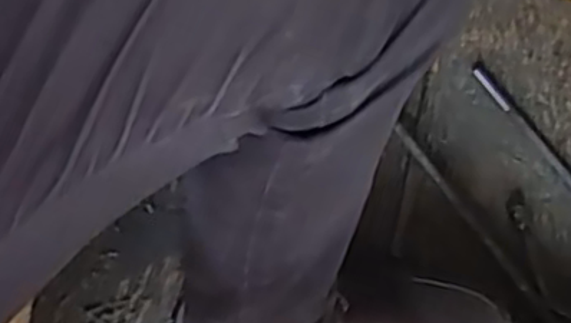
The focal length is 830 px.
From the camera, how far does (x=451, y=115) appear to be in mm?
826

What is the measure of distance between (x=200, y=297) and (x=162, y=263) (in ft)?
0.698

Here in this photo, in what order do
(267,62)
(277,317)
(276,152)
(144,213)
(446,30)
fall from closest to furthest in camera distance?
1. (267,62)
2. (446,30)
3. (276,152)
4. (277,317)
5. (144,213)

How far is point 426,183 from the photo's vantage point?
77.3 centimetres

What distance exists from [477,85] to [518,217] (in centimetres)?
16.6

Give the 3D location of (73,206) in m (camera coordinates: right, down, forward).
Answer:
(-0.079, 0.016, 0.318)

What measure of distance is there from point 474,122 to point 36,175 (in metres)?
0.594

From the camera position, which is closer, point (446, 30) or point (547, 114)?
point (446, 30)

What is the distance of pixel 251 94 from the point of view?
11.31 inches

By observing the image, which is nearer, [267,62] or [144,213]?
[267,62]

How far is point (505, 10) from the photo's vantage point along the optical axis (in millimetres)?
904

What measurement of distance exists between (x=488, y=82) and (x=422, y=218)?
18.8 cm

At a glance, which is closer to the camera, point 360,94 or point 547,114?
point 360,94

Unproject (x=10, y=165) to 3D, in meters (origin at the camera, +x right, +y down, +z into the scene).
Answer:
(-0.094, 0.001, 0.291)

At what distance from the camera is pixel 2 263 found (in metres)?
0.325

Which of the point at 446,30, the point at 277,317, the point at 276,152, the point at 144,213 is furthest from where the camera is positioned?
the point at 144,213

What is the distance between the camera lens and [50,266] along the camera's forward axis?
0.358m

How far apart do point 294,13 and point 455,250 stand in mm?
500

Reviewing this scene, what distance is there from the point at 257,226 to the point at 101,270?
13.97 inches

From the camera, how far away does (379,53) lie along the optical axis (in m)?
0.304

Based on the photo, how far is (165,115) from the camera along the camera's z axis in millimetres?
288

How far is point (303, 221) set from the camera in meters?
0.418

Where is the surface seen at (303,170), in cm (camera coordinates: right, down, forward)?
(0.8, 0.4, 36.4)
